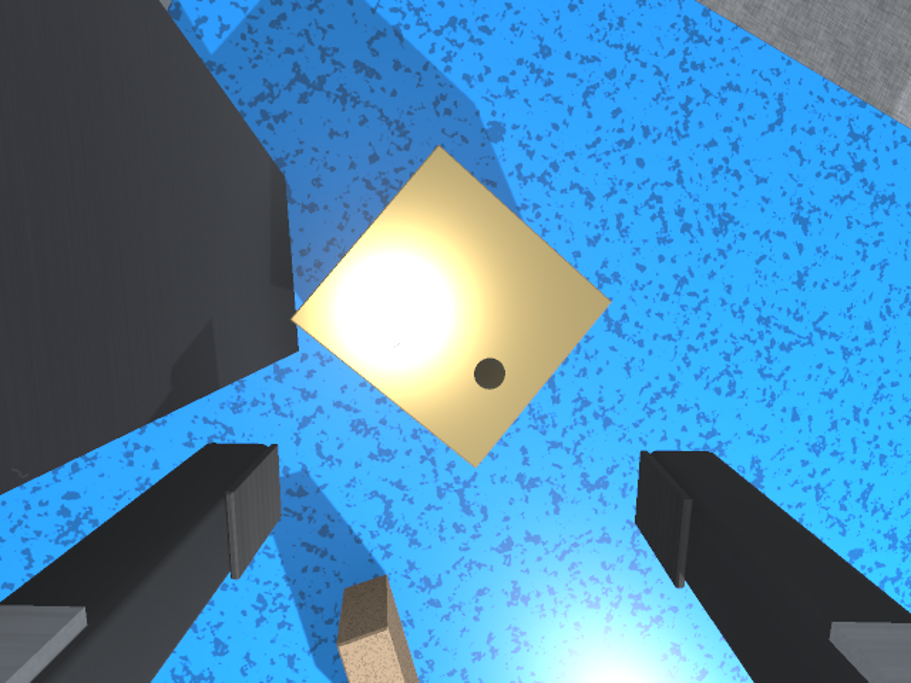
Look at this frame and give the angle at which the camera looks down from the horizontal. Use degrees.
81 deg
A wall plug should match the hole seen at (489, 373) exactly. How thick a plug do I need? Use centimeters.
1.1 cm
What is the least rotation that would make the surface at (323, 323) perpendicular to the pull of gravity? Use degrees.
0 deg
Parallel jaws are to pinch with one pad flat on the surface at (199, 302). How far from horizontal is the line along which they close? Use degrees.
0 deg
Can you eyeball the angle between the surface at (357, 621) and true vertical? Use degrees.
0 deg
